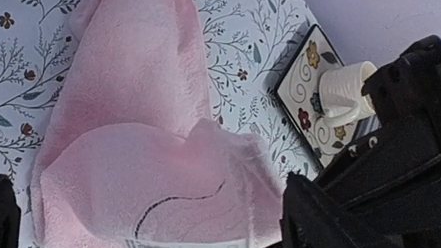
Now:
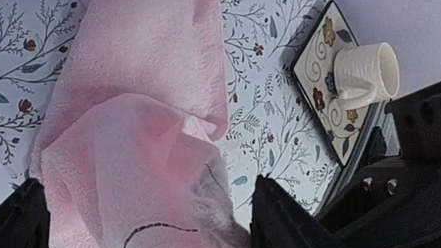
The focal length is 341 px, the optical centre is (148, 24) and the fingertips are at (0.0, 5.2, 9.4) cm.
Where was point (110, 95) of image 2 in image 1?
[103, 119]
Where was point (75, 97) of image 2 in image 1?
[71, 121]
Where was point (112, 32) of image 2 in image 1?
[103, 62]
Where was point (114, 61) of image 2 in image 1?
[106, 88]
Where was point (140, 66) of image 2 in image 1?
[129, 92]
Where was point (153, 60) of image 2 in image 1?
[141, 87]
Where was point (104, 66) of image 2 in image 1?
[96, 93]
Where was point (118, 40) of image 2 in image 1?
[109, 69]
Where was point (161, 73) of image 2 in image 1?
[149, 98]
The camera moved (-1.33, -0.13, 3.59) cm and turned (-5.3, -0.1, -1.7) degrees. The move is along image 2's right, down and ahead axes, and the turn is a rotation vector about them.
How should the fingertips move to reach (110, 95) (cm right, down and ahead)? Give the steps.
Match in image 1: (103, 119)
Lens distortion: too large to triangulate
Depth by eye ≈ 29.8 cm
Right of the camera = (x - centre x) · depth / focal length = (110 - 148) · 29.8 / 341 = -3.3 cm
Down from the camera = (y - centre y) · depth / focal length = (95 - 24) · 29.8 / 341 = 6.2 cm
From the fingertips = (right, down, depth) - fingertips = (-3.3, 6.2, 29.8) - (0.0, 5.2, 9.4) = (-3.3, 1.0, 20.4) cm
Would the fingertips close on that exact spot? no
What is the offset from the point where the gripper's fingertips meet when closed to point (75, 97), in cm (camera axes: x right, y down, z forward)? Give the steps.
Match in image 1: (71, 121)
Lens distortion: too large to triangulate
Depth by eye ≈ 28.1 cm
Right of the camera ≈ -6.2 cm
Down from the camera ≈ 6.2 cm
From the fingertips = (right, down, depth) - fingertips = (-6.2, 6.2, 28.1) - (0.0, 5.2, 9.4) = (-6.2, 1.0, 18.7) cm
Would the fingertips close on that exact spot? no
